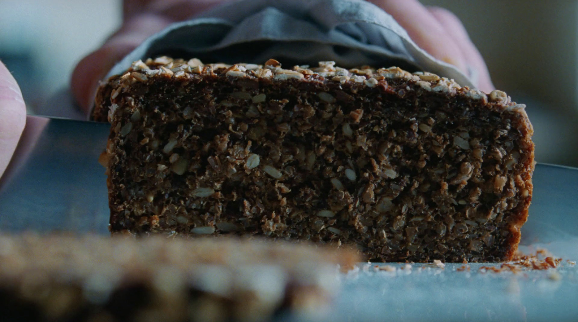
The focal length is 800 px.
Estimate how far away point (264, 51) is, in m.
0.25
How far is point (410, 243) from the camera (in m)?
0.20
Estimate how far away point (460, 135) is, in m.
0.20
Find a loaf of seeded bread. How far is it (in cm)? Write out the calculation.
Pixel: (319, 157)
Endpoints: (94, 115), (530, 177)
Span in pixels = √((530 − 94)² + (177 − 115)²) = 440 px
Real span ≈ 10.8 cm
Distance from the camera = focal length × real span ÷ span in pixels = 800 × 10.8 ÷ 440 = 19.6 cm
